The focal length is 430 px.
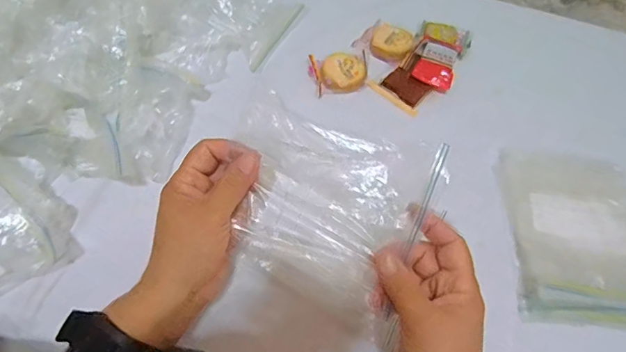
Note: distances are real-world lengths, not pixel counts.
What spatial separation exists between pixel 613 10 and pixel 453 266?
657 mm

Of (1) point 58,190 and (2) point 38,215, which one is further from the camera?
(1) point 58,190

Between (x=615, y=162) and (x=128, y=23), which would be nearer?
(x=128, y=23)

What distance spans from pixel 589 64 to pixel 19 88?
63.1 cm

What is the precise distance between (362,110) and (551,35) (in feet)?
0.943

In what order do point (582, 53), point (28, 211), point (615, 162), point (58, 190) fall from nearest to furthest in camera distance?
point (28, 211)
point (58, 190)
point (615, 162)
point (582, 53)

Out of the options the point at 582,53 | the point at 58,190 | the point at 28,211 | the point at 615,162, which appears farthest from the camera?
the point at 582,53

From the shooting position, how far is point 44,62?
38.1 cm

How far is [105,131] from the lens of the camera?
391 millimetres

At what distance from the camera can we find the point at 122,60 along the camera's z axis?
41.2 cm

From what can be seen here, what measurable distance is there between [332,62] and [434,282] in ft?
0.942

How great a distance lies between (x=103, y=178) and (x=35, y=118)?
0.248 ft

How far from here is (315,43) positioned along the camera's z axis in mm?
522

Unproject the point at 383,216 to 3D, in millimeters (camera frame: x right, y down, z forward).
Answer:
(49, 28, 300)

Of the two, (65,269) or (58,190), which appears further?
(58,190)

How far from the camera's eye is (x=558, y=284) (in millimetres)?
372

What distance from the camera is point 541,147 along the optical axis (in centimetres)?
46.9

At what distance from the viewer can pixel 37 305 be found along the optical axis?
0.355 metres

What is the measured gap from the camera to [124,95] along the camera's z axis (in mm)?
418

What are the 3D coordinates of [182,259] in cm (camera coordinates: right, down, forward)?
(-8.4, 5.4, 28.1)

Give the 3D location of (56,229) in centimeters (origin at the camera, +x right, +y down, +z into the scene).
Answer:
(-21.4, 4.5, 36.2)

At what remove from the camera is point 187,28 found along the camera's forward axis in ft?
1.679

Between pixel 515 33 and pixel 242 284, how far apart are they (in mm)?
465
